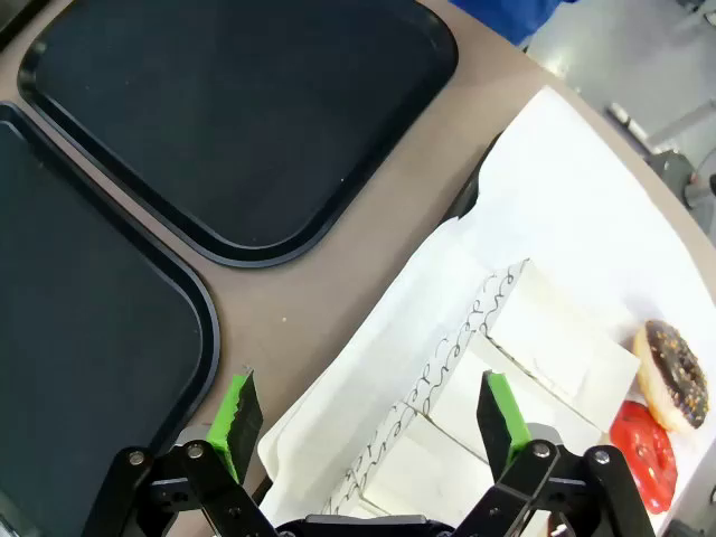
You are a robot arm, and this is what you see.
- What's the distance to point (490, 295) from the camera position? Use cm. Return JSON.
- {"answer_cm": 21.8}
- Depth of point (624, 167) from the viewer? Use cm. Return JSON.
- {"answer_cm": 27.0}
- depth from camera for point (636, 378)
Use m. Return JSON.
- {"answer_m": 0.233}
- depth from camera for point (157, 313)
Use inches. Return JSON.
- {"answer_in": 9.2}
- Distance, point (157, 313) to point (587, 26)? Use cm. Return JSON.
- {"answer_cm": 178.9}
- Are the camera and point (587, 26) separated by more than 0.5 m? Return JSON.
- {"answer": true}
